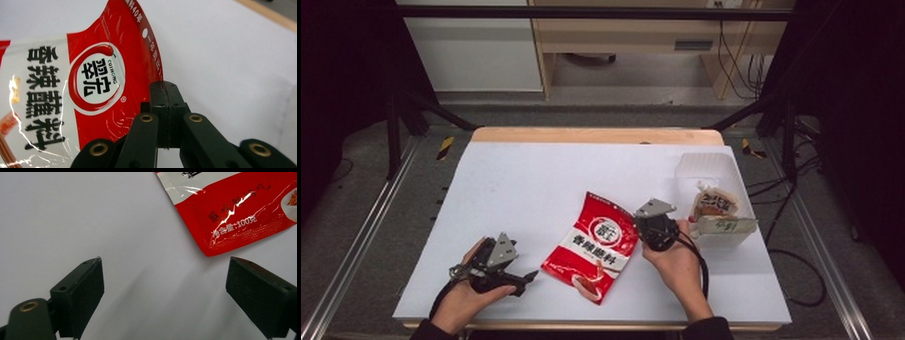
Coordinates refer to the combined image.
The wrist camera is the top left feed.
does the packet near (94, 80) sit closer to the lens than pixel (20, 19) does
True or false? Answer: True
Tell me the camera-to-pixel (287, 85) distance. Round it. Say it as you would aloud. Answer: Nineteen centimetres
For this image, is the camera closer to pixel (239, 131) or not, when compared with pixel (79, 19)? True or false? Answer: True
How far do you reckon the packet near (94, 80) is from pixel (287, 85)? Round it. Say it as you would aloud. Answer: Twenty-four centimetres
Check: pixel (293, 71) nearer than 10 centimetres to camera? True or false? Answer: False
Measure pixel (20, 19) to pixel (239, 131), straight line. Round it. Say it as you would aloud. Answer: Twenty-eight centimetres
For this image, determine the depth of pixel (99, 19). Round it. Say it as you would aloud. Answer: Nineteen centimetres
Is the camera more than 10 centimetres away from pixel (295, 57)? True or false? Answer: True
